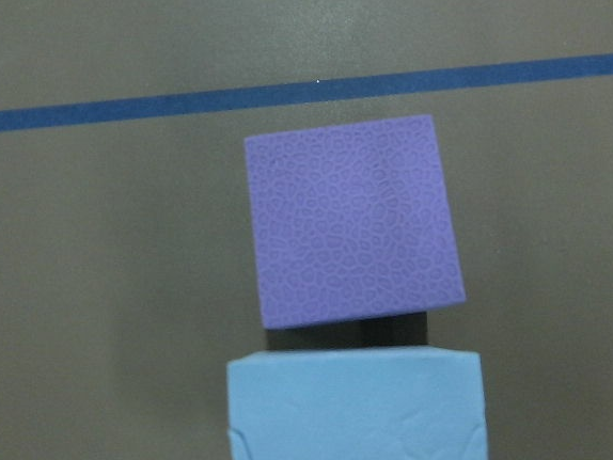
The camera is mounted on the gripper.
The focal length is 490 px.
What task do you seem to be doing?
I seem to be picking up or placing a block on a grey surface.
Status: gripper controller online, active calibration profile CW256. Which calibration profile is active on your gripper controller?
The active calibration profile is CW256.
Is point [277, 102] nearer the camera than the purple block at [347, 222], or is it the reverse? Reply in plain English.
It's the purple block at [347, 222].
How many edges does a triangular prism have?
Nine edges
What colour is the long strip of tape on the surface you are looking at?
The strip of tape is blue.
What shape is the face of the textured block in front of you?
Square
